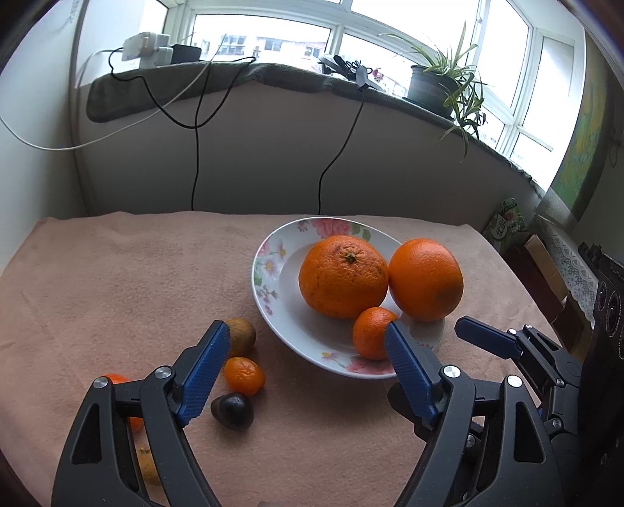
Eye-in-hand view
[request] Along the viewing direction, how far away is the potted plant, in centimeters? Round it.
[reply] about 39 cm
